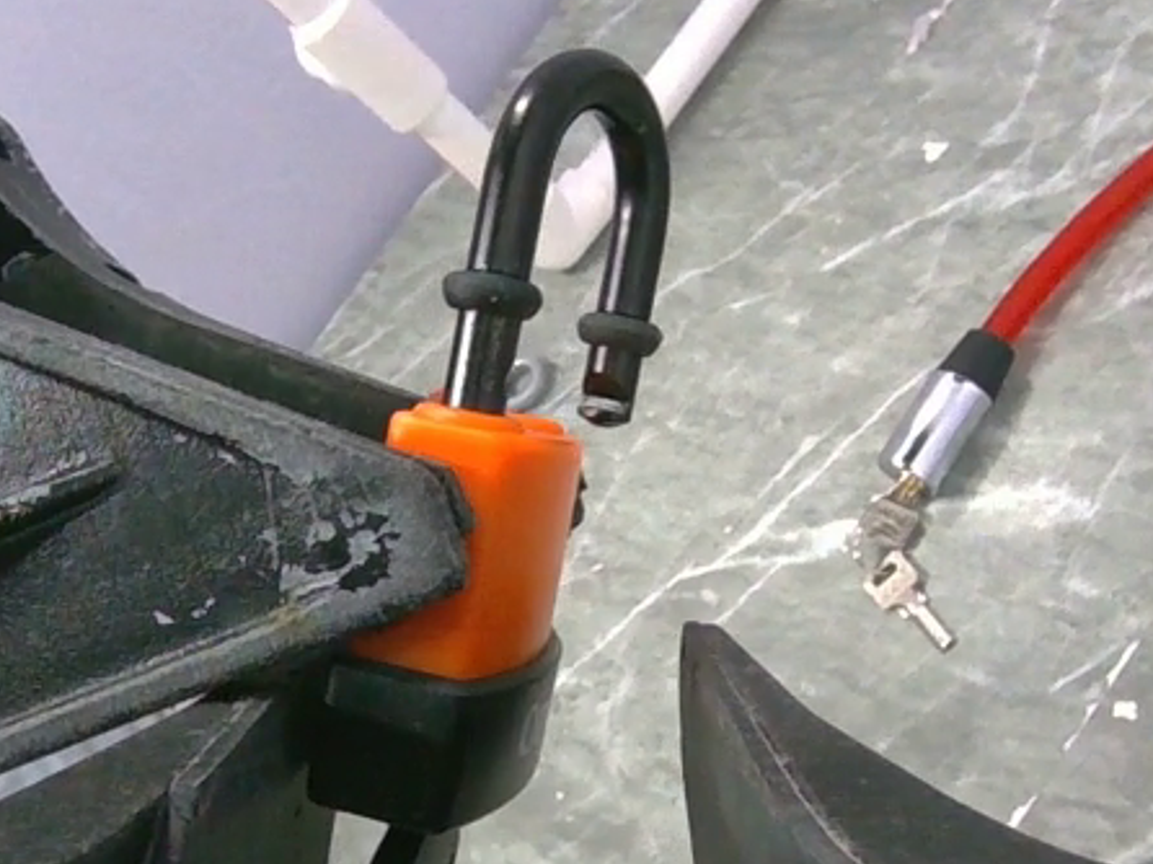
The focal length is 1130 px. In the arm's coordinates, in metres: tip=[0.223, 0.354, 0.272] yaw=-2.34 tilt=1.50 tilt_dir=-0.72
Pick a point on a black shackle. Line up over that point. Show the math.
Black shackle: pixel (582, 84)
Going straight down, the gripper lands at: (509, 647)
Offset right in the image ≈ 0.043 m
Offset up in the image ≈ 0.035 m
Image right, in the arm's axes = (cos(yaw), sin(yaw)) = (cos(-2.34), sin(-2.34)) = (-0.696, -0.718)
Image up, in the arm's axes = (-sin(yaw), cos(yaw)) = (0.718, -0.696)
Move = offset right × image right + offset up × image up = 0.043 × (-0.696, -0.718) + 0.035 × (0.718, -0.696) = (-0.005, -0.055) m
New position = tip + move = (0.223, 0.354) + (-0.005, -0.055) = (0.218, 0.299) m
Distance to move = √((-0.005)² + (-0.055)²) = 0.055 m
Lined up to begin with (within 0.02 m)? 0.055 ≥ 0.02, so no
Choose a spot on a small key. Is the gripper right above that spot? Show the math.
Small key: pixel (893, 583)
Going straight down, the gripper lands at: (509, 647)
Offset right in the image ≈ -0.019 m (measured in the arm's xy plane; from this camera angle, the point appears right of the landing spot)
Offset up in the image ≈ 0.139 m
Image right, in the arm's axes = (cos(yaw), sin(yaw)) = (cos(-2.34), sin(-2.34)) = (-0.696, -0.718)
Image up, in the arm's axes = (-sin(yaw), cos(yaw)) = (0.718, -0.696)
Move = offset right × image right + offset up × image up = -0.019 × (-0.696, -0.718) + 0.139 × (0.718, -0.696) = (0.113, -0.083) m
New position = tip + move = (0.223, 0.354) + (0.113, -0.083) = (0.336, 0.271) m
Distance to move = √(0.113² + (-0.083)²) = 0.140 m
Lined up (within 0.02 m)? 0.140 ≥ 0.02, so no
